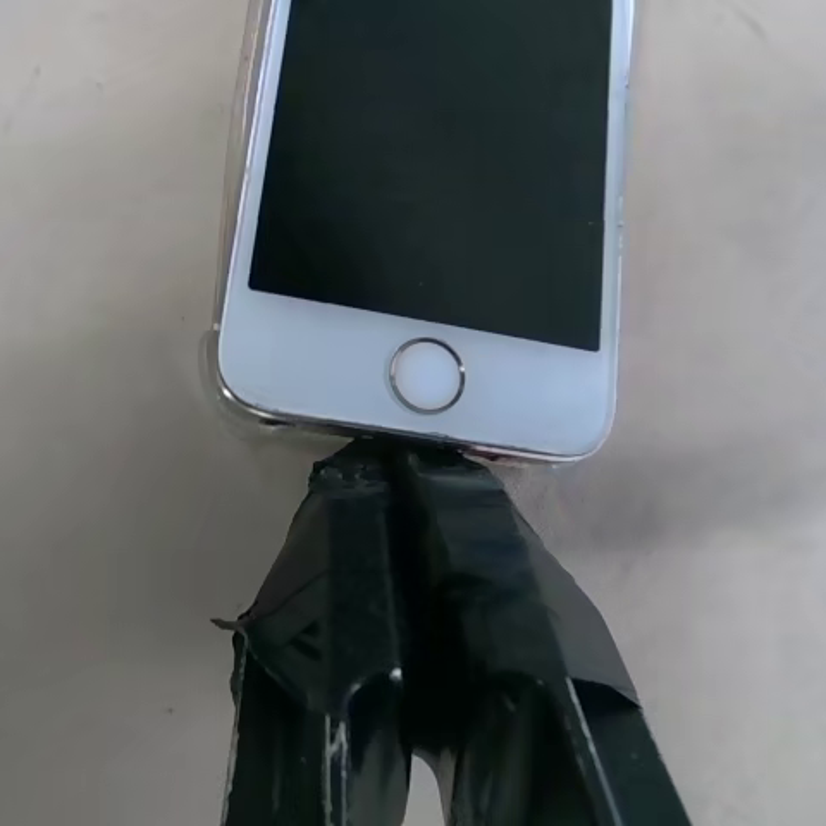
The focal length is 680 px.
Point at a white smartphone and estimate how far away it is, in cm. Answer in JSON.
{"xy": [420, 265], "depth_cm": 9.3}
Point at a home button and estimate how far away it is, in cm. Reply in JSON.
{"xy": [427, 370], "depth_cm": 9.2}
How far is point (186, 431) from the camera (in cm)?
9.2
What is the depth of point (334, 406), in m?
0.09
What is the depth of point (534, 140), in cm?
9.9
